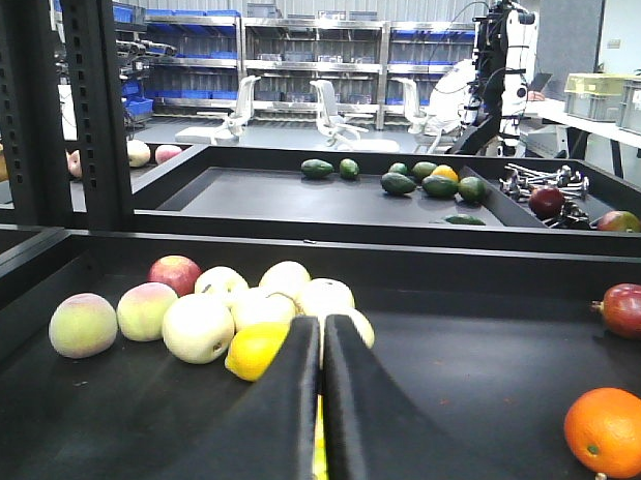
Could you estimate how far the spot at x=134, y=378 is from the camera? Round it.
Roughly 61 centimetres.
Could you estimate how far the spot at x=353, y=209 is from the camera? Round it.
Roughly 126 centimetres.
Could you estimate how far the spot at x=452, y=389 is from the camera? Round it.
Roughly 60 centimetres.
Could you estimate how far the spot at x=497, y=350 is from the camera? Round it.
Roughly 68 centimetres.
Could you estimate how far the spot at x=31, y=240 is from the camera? Round it.
Roughly 83 centimetres.
Could you estimate how far the spot at x=362, y=363 is from the camera? Round it.
Roughly 9 centimetres.
